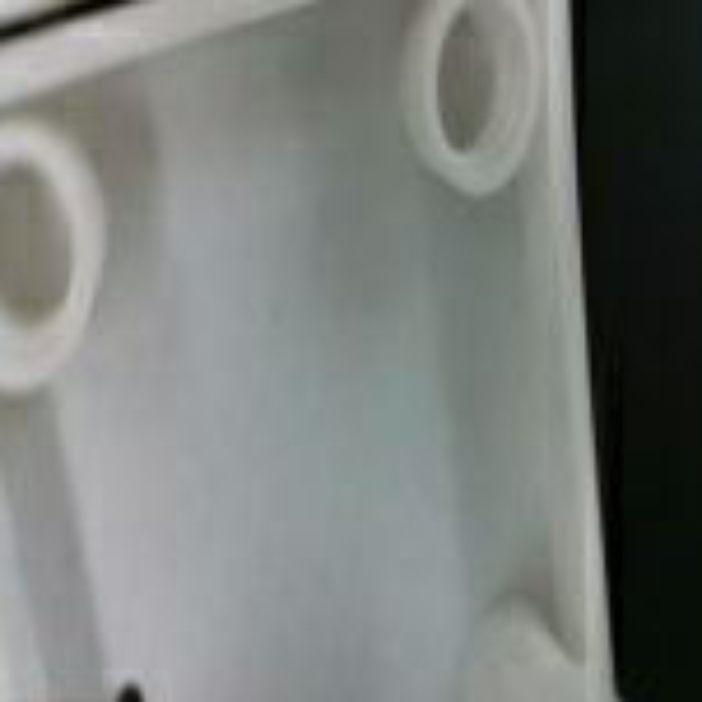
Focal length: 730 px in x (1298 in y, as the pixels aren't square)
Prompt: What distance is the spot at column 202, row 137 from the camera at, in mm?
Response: About 201 millimetres from the camera.

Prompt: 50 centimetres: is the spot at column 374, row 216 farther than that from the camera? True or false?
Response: false

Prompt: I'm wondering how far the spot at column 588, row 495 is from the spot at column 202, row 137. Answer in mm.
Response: Straight line: 125 millimetres.

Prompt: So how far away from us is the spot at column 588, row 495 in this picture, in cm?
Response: 21.6 centimetres from the camera.

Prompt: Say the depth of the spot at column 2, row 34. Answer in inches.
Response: Close to 6.6 inches.

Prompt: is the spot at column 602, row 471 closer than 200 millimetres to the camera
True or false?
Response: false

